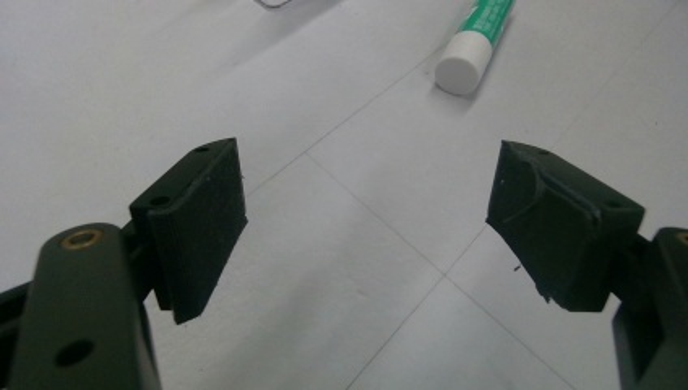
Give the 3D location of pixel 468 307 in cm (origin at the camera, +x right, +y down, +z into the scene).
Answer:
(5.3, 4.8, 14.9)

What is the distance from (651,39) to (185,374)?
1.110 ft

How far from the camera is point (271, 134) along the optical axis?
190 mm

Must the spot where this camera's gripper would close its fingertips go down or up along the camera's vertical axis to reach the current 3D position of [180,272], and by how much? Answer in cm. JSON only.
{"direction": "down", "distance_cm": 2.1}

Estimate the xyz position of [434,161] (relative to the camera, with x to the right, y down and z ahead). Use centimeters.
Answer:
(4.7, -1.8, 18.5)

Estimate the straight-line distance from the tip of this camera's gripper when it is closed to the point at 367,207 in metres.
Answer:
0.064

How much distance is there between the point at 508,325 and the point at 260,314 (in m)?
0.103

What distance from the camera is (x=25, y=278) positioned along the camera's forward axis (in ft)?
0.491

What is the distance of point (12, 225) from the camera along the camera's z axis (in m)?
0.161

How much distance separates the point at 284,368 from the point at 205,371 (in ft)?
0.099

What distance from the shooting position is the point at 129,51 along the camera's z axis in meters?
0.219

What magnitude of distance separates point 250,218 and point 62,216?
8.8 cm

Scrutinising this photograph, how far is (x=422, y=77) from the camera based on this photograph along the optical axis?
215mm

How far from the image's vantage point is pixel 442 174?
0.594 feet

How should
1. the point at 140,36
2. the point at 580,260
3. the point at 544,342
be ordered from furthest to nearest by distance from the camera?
the point at 140,36, the point at 544,342, the point at 580,260

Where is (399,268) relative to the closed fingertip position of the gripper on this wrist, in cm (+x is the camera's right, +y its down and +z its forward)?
(2.0, 3.7, 4.8)

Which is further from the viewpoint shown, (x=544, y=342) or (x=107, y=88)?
(x=107, y=88)

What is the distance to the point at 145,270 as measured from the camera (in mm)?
74

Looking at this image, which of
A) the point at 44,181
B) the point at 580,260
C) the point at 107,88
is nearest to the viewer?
the point at 580,260

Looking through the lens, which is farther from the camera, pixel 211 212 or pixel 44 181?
pixel 44 181

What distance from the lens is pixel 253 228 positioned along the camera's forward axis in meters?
0.163

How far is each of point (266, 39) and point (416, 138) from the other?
119 mm

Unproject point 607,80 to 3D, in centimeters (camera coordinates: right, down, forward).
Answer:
(16.5, -7.2, 21.8)

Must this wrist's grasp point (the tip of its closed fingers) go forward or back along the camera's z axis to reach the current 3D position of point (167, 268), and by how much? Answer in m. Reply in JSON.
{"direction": "back", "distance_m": 0.032}

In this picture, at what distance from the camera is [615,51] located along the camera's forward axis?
0.232m

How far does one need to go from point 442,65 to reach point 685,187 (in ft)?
0.463

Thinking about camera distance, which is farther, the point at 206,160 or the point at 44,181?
the point at 44,181
